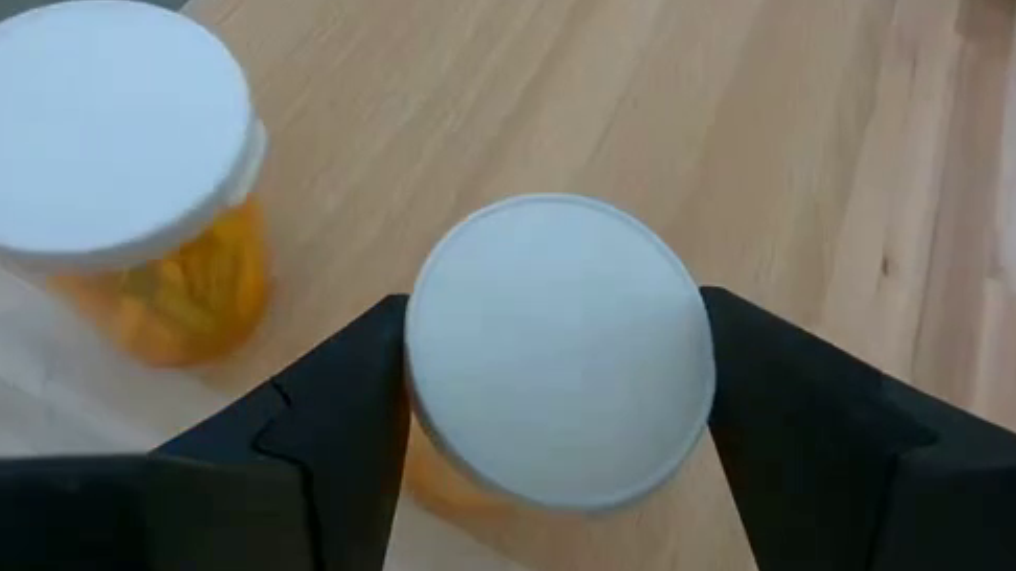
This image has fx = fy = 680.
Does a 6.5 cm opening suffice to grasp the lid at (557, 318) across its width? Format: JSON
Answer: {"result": true}
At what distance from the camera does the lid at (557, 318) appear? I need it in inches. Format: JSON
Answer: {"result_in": 3.6}
